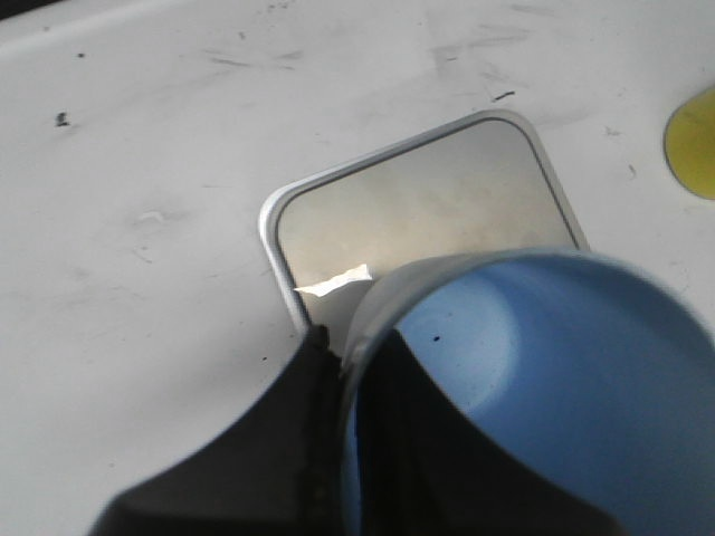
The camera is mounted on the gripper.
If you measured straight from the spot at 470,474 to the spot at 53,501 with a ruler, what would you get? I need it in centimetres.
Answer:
25.9
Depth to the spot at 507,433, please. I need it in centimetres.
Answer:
18.4
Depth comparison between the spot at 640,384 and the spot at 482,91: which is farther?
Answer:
spot at 482,91
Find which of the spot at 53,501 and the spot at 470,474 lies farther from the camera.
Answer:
spot at 53,501
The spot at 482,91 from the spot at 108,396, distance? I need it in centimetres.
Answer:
25.3
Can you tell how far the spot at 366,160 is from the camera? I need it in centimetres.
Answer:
25.7
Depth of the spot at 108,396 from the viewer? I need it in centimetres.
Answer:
26.5
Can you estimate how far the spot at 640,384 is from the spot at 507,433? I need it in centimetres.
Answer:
4.5
